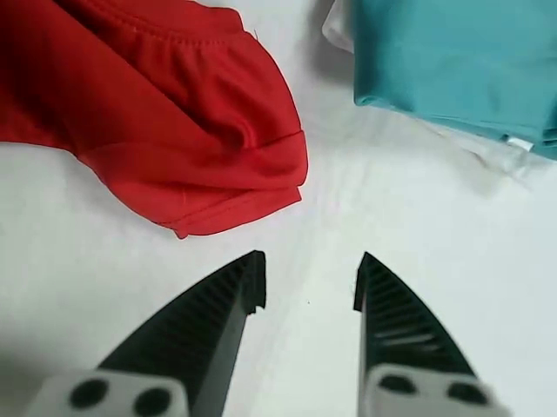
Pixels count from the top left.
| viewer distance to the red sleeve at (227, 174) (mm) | 199 |
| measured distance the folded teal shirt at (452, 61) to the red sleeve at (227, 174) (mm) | 118 |
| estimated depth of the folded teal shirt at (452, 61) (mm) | 179 |
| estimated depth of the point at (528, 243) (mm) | 252 |
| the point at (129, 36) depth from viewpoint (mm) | 189 |
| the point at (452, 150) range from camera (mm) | 235 |
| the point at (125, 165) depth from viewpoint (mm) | 186 |
